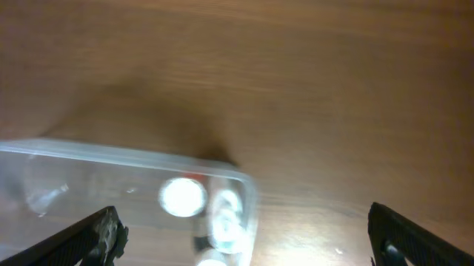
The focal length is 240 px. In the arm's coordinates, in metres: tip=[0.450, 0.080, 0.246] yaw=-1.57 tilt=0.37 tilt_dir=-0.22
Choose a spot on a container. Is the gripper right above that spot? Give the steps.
Container: pixel (67, 178)
Where the gripper would land: (220, 144)
Error right in the image: about -0.218 m
Error up in the image: about -0.050 m
Image right, in the arm's axes = (cos(yaw), sin(yaw)) = (cos(-1.57), sin(-1.57)) = (0.001, -1.000)
Image up, in the arm's axes = (-sin(yaw), cos(yaw)) = (1.000, 0.001)
Move = error right * image right + error up * image up = -0.218 * (0.001, -1.000) + (-0.050) * (1.000, 0.001) = (-0.050, 0.218) m
Goal = tip + move = (0.450, 0.080) + (-0.050, 0.218) = (0.400, 0.298) m
Length of the move = sqrt((-0.050)^2 + 0.218^2) = 0.224 m
Lined up (within 0.02 m)? 0.224 >= 0.02, so no
